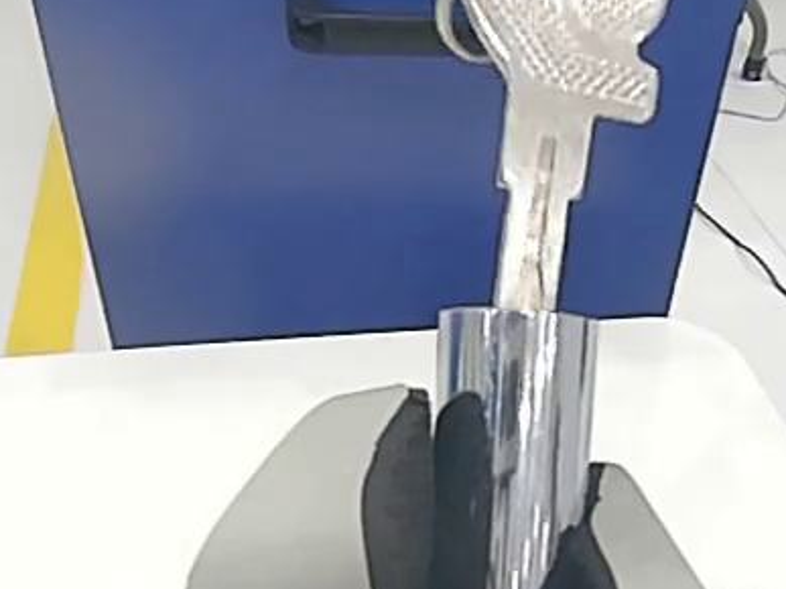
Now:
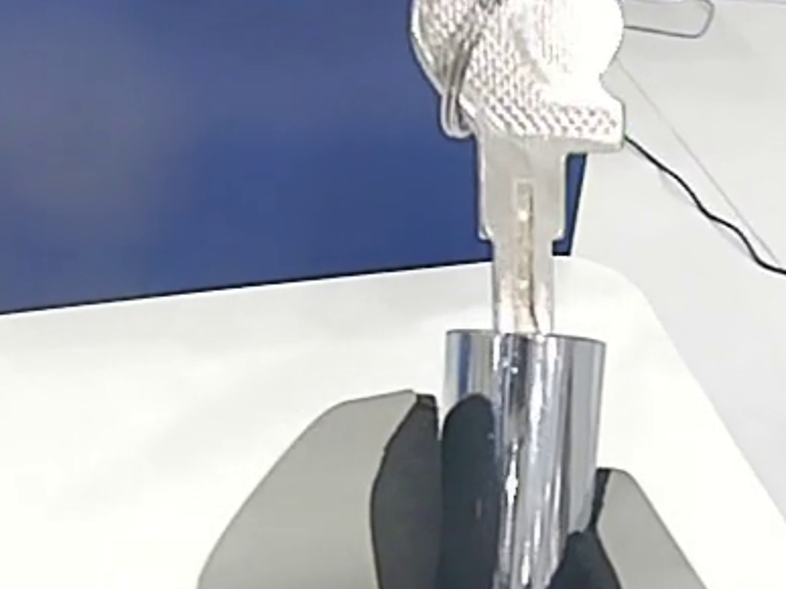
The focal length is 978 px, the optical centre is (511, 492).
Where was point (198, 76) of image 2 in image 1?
[333, 135]
